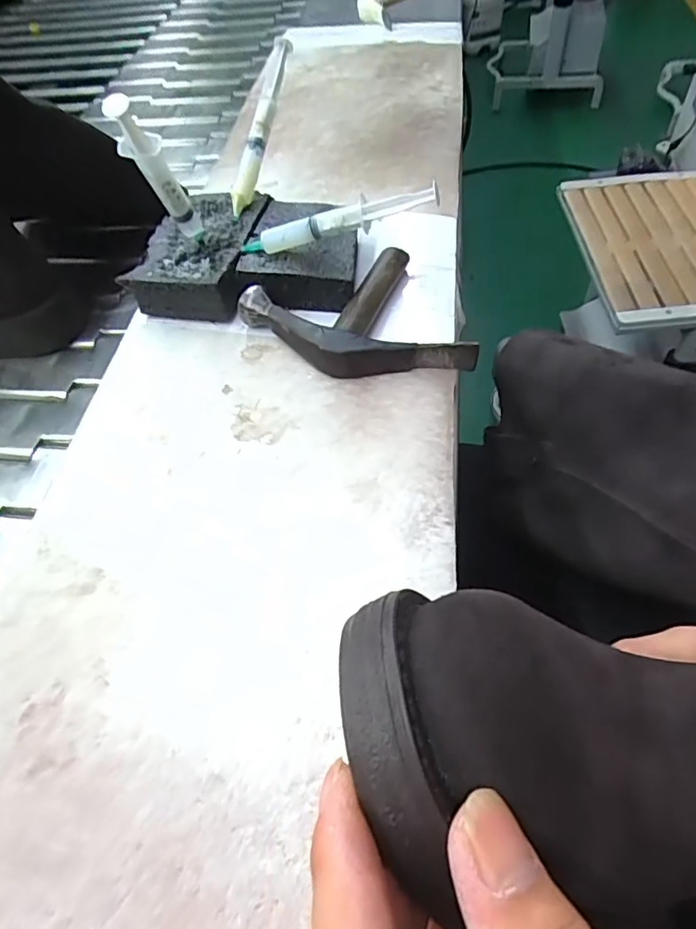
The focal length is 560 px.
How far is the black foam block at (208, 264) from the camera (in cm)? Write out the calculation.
Edges: (118, 281), (269, 198)
Physical size ≈ 13.9 cm
Apparent size = √((269 − 118)² + (281 − 198)²) = 172 px
Depth = focal length × physical size / apparent size = 560 × 13.9 / 172 = 45.3 cm
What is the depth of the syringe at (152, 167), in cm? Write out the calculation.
Edges: (108, 95), (203, 237)
Physical size ≈ 11.5 cm
Apparent size = √((203 − 108)² + (237 − 95)²) = 171 px
Depth = focal length × physical size / apparent size = 560 × 11.5 / 171 = 37.7 cm
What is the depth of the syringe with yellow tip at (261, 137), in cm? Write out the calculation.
Edges: (285, 38), (235, 217)
Physical size ≈ 15.0 cm
Apparent size = √((285 − 235)² + (217 − 38)²) = 186 px
Depth = focal length × physical size / apparent size = 560 × 15.0 / 186 = 45.2 cm
